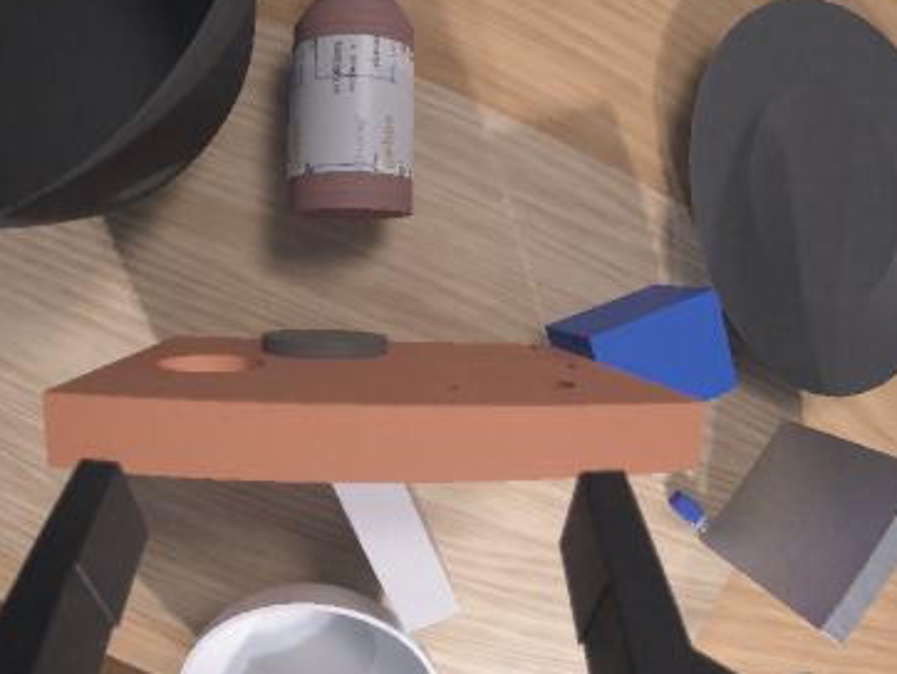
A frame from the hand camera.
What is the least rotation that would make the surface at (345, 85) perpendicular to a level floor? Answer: roughly 83°
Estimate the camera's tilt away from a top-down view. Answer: roughly 12°
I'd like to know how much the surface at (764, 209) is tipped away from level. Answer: roughly 1°
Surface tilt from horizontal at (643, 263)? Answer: roughly 0°
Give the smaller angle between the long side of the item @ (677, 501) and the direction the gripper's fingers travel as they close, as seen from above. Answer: roughly 40°
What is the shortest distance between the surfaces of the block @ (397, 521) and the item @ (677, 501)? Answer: roughly 13.6 cm
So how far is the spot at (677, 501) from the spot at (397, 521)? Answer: roughly 17.9 cm
